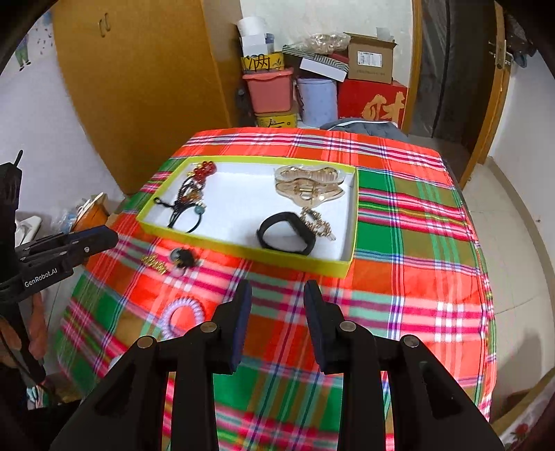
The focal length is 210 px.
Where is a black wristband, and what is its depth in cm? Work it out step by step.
Pixel: (299, 227)
Edge pixels: (259, 227), (315, 236)
Span in the image = √((315 - 259)² + (236 - 227)²) = 57 px
True span ≈ 6.5 cm
Distance from the camera = focal length · true span / span in the image = 210 · 6.5 / 57 = 23.9 cm
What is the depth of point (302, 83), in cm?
80.9
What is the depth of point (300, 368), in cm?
15.8
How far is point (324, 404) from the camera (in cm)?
13.4
